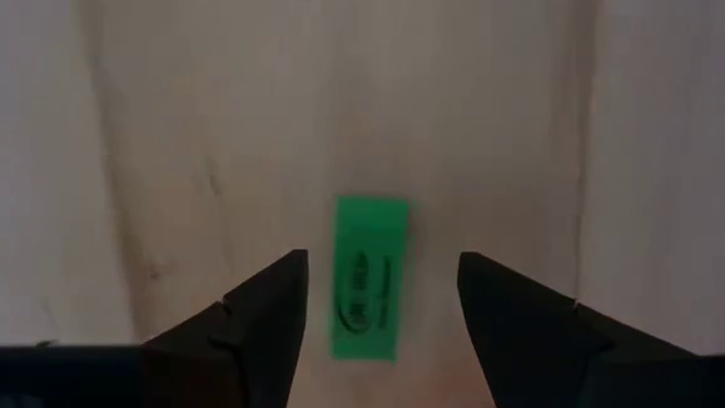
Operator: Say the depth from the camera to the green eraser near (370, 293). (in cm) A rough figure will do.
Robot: 12
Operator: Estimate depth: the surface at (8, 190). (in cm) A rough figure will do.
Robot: 12
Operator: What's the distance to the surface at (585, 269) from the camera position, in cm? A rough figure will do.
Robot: 13
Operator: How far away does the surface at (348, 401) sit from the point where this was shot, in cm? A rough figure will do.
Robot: 14
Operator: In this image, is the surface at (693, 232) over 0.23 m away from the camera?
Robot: No.
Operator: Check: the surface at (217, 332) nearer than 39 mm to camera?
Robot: No.
